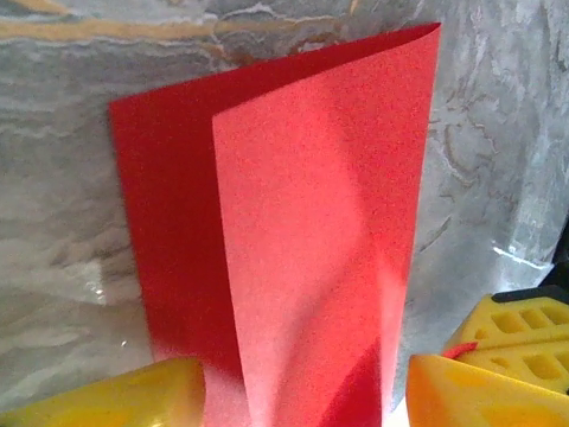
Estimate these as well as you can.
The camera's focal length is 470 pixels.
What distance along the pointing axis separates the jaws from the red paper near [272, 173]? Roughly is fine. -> That'd be 9 mm.
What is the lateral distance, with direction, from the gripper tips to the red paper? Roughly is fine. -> For the red paper: 6 mm left.
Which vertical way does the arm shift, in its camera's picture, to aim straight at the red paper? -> Up, toward the red paper.
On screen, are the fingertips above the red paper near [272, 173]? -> No.
